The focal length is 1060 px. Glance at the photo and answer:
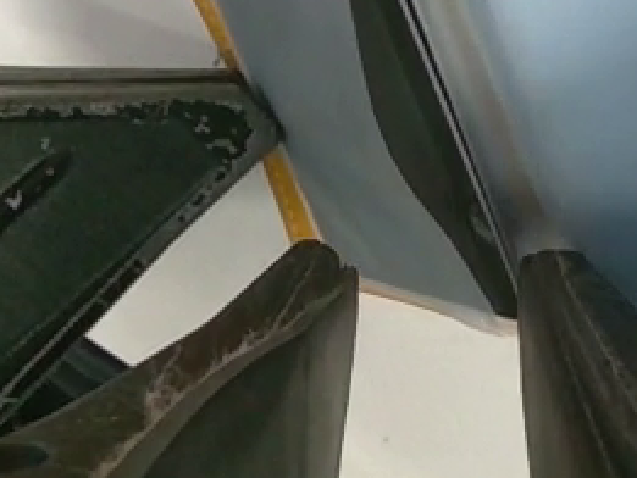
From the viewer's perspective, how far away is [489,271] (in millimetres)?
164

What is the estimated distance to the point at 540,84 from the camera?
0.454ft

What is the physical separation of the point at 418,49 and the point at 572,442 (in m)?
0.068

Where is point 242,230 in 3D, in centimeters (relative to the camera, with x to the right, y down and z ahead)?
(-1.6, -0.2, 24.3)

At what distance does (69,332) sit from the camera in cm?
19.0

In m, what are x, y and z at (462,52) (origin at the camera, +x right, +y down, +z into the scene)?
(0.021, -0.026, 0.146)

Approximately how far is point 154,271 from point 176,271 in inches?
0.54

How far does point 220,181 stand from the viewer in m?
0.194

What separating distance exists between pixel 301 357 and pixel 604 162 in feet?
0.168

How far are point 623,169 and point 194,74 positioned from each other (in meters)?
0.093

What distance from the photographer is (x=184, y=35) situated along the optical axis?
222 millimetres

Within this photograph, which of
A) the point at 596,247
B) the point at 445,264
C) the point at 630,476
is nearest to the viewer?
the point at 630,476

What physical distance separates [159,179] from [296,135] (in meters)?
0.025

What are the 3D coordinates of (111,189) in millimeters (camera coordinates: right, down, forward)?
(-35, -9, 189)

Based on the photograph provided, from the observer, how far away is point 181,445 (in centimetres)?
8.1

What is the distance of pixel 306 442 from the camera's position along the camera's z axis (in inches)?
4.63

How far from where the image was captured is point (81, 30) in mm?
258

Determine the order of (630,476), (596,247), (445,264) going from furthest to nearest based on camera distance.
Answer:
(445,264)
(596,247)
(630,476)

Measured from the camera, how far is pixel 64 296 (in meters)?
0.191

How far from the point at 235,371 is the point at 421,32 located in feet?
0.231

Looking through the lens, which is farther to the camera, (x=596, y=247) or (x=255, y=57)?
(x=255, y=57)

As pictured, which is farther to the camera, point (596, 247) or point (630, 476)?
point (596, 247)
